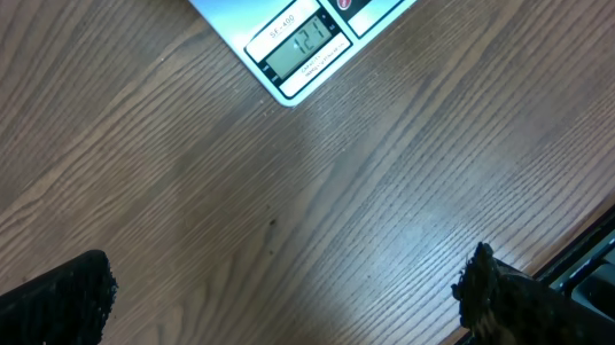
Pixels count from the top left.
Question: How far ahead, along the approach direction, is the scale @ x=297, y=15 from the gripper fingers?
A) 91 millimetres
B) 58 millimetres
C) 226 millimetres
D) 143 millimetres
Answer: C

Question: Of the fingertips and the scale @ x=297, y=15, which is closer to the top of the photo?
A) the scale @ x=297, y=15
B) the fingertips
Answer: A

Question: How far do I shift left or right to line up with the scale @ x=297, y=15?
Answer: 2 millimetres to the right.

